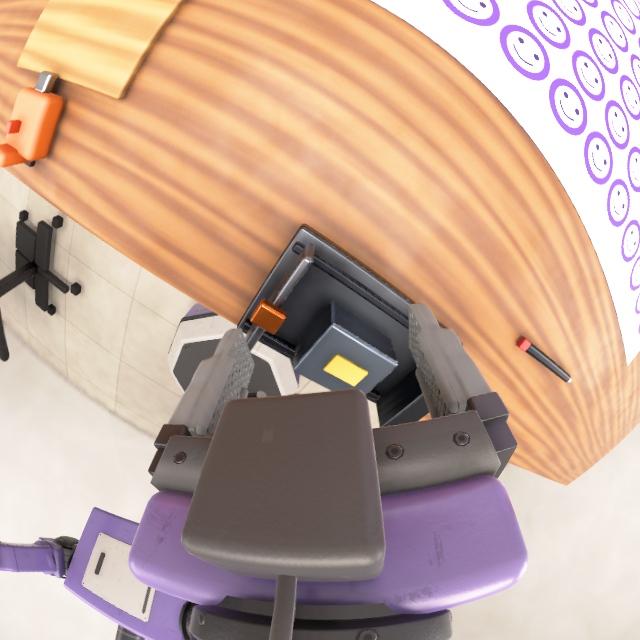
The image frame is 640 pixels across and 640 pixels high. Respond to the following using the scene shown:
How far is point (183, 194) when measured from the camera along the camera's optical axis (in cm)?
17.5

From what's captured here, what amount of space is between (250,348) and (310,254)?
76 mm

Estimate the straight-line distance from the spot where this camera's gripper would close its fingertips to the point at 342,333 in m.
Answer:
0.021

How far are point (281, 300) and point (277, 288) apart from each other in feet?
0.061

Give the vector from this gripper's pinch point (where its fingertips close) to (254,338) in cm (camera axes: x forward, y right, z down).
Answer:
(2.2, -4.7, 0.3)

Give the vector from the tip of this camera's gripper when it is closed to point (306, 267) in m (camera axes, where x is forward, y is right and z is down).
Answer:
(-0.003, -0.011, -0.039)

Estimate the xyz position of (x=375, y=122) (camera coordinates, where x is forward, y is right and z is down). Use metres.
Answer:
(0.149, 0.037, -0.131)

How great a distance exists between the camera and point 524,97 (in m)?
0.120

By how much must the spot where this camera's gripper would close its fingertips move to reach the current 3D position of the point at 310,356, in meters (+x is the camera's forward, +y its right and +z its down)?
(0.028, -0.010, 0.015)

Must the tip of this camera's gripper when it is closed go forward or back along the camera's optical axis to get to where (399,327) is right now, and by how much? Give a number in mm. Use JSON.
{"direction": "forward", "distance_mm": 54}

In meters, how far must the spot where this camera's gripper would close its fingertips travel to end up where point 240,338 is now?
0.049

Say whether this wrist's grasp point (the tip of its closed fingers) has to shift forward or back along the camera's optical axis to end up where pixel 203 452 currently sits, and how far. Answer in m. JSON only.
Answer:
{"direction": "back", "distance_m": 0.088}

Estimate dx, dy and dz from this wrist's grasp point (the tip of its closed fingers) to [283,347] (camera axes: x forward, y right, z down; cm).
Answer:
(5.7, -3.2, 1.2)

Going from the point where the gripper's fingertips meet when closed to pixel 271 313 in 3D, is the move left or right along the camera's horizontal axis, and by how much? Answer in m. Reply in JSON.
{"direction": "left", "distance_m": 0.032}

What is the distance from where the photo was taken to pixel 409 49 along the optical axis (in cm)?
11.7

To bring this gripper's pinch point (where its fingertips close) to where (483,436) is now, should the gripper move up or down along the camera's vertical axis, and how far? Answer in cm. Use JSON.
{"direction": "down", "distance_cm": 2.0}

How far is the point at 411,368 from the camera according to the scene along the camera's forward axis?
9.19 inches

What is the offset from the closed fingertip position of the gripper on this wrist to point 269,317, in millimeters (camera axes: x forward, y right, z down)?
(4, -33, -11)

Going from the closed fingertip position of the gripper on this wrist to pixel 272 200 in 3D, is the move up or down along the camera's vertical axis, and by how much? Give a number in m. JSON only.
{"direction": "up", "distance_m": 0.093}
